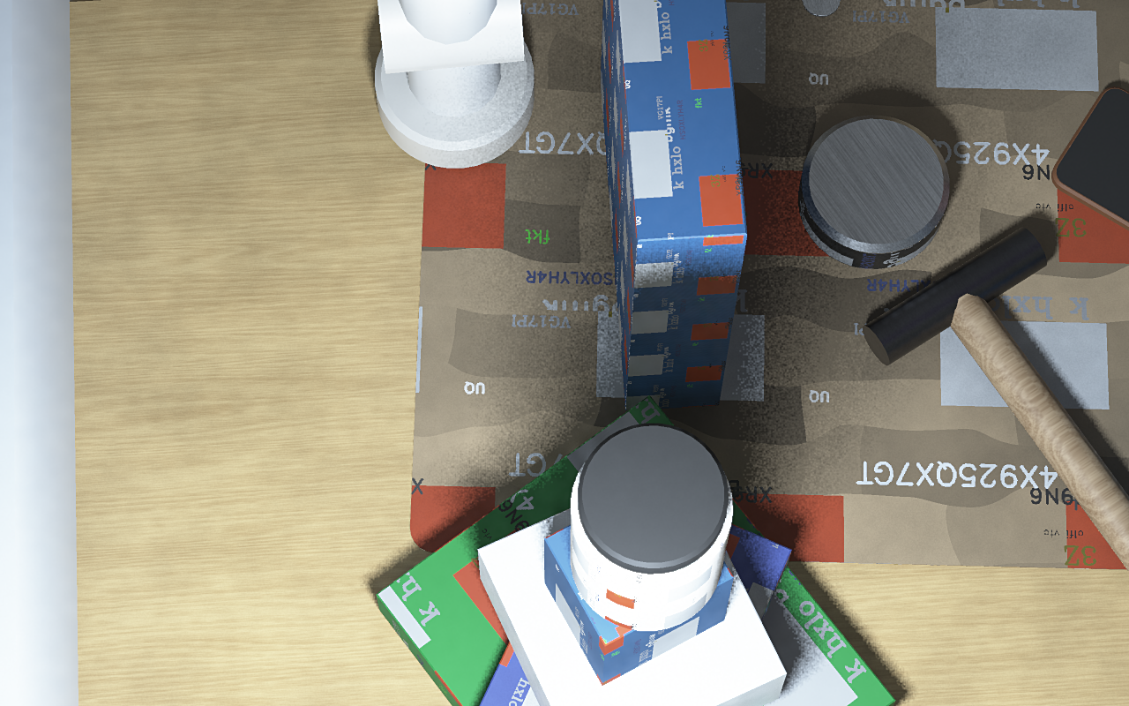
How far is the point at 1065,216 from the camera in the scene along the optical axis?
1803 mm

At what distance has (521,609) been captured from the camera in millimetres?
1597

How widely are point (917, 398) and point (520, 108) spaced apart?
28.2 cm

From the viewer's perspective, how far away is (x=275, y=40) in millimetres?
1838

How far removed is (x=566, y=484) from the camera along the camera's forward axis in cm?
171.1

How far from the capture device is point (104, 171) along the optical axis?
181.1 cm

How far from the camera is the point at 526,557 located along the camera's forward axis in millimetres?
1606

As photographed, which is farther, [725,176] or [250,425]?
[250,425]

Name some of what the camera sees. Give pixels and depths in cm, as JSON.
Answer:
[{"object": "jar", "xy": [649, 526], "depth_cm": 139.6}, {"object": "hammer", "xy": [1008, 370], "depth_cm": 174.7}]

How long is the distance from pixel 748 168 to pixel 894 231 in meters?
0.102

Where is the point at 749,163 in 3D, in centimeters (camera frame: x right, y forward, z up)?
(10.8, 181.3, 11.1)

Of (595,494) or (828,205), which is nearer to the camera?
(595,494)

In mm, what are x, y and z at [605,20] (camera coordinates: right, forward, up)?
(23, 1708, 183)

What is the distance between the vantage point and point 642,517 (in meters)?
1.398

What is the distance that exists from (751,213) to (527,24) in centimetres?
17.7

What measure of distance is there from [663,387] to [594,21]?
24.7 centimetres

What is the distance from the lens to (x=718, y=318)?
1.620 meters
